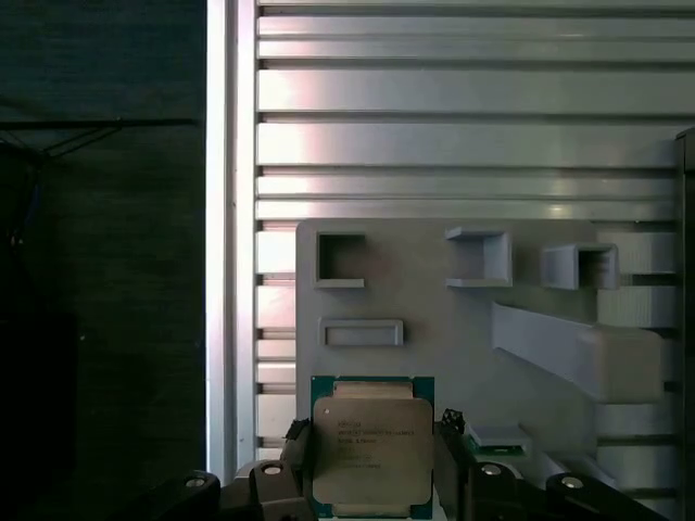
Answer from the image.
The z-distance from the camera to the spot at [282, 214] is thirty-two centimetres.
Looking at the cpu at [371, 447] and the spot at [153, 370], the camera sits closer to the cpu at [371, 447].
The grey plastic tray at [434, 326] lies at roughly thirty-one centimetres from the camera.
